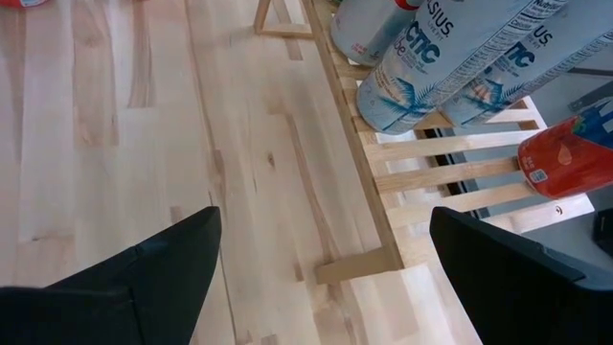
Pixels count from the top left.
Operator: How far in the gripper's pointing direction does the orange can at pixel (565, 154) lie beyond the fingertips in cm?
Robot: approx. 15.0 cm
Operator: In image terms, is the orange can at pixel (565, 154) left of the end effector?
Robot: no
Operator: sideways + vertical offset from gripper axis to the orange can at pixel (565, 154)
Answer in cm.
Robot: right 20.8 cm, down 2.3 cm
